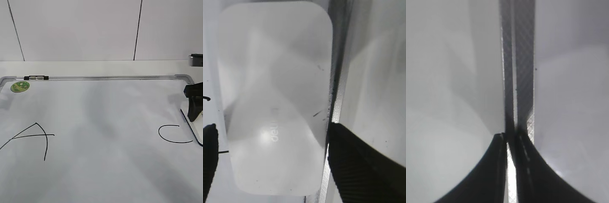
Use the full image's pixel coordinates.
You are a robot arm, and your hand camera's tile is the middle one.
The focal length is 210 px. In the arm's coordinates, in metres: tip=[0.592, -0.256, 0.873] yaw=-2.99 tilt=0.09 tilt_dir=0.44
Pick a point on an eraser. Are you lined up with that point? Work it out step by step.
Eraser: at (275, 93)
Spot straight below the gripper: (272, 134)
Error right in the image ≈ 0.001 m
Error up in the image ≈ 0.026 m
Image right, in the arm's axes = (cos(yaw), sin(yaw)) = (cos(-2.99), sin(-2.99)) = (-0.989, -0.151)
Image up, in the arm's axes = (-sin(yaw), cos(yaw)) = (0.151, -0.989)
Move = error right × image right + error up × image up = 0.001 × (-0.989, -0.151) + 0.026 × (0.151, -0.989) = (0.003, -0.026) m
New position = tip + move = (0.592, -0.256) + (0.003, -0.026) = (0.595, -0.282) m
Distance to move = √(0.003² + (-0.026)²) = 0.026 m
Lined up (within 0.02 m)? 0.026 ≥ 0.02, so no
